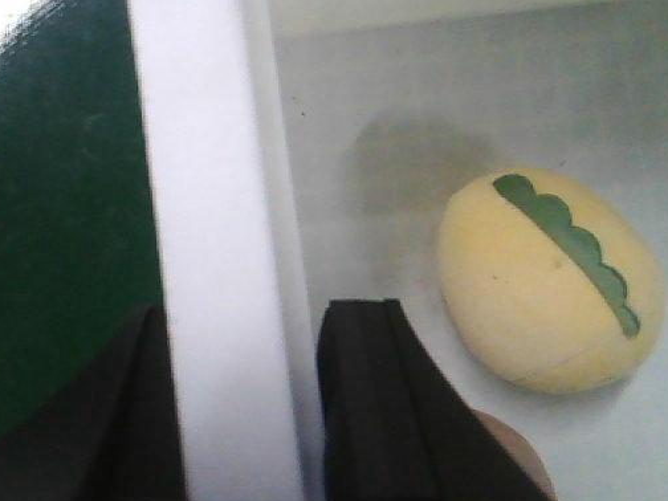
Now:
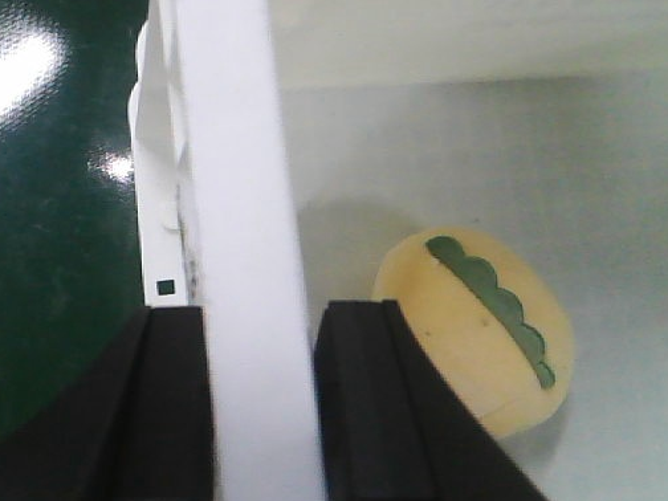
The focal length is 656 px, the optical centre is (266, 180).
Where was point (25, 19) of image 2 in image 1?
out of view
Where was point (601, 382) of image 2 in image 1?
out of view
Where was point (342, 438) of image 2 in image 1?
on the gripper
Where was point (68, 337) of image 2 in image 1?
[123, 297]
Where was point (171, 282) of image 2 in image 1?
hidden
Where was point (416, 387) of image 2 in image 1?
on the gripper
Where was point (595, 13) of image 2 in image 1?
out of view
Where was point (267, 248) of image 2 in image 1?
moved
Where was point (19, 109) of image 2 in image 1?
out of view
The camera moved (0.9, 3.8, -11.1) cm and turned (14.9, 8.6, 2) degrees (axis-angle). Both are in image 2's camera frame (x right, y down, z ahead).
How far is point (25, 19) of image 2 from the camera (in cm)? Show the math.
Match in image 1: out of view, so can't triangulate
Depth ≈ 41.9 cm
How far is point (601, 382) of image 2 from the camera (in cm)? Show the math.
Match in image 1: out of view, so can't triangulate
Depth ≈ 33.2 cm
